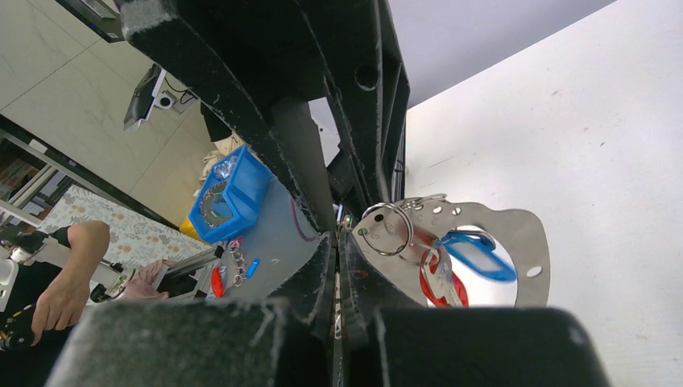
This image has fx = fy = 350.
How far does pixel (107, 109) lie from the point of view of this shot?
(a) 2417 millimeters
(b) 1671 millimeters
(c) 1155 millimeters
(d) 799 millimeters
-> a
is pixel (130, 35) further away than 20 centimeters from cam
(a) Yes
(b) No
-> b
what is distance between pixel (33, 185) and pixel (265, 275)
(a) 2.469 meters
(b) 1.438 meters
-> a
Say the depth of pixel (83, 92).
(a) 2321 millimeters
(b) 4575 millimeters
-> a
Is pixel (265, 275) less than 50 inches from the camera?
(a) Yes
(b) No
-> a
